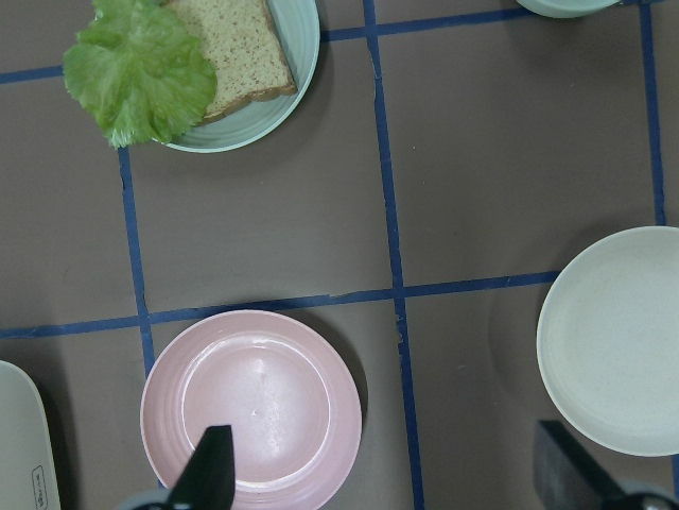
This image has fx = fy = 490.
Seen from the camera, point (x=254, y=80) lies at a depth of 17.1 in.
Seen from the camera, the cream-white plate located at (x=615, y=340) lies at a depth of 17.7 in.
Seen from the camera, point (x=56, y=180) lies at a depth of 18.5 in.
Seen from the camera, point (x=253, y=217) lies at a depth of 18.3 in.
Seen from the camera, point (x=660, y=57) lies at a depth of 17.5 in.
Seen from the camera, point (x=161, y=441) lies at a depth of 18.2 in.
